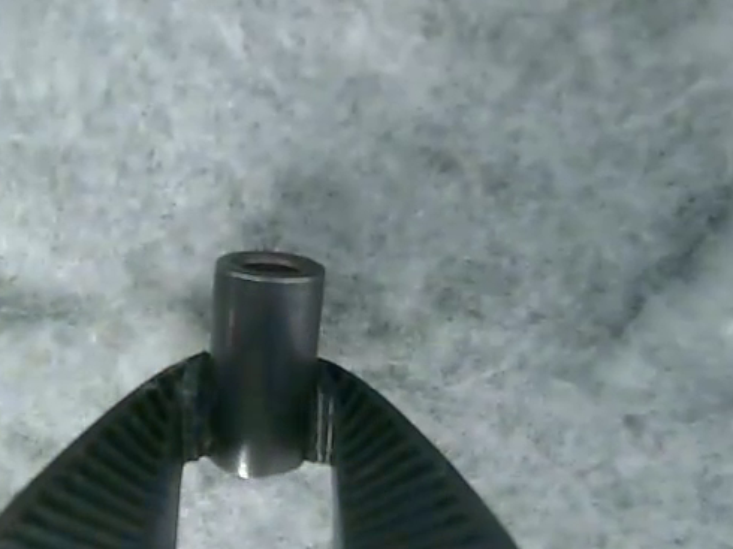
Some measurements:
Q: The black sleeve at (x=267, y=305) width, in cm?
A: 1.7
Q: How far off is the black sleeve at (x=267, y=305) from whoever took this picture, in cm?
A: 10.7
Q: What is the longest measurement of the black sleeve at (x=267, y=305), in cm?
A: 3.9
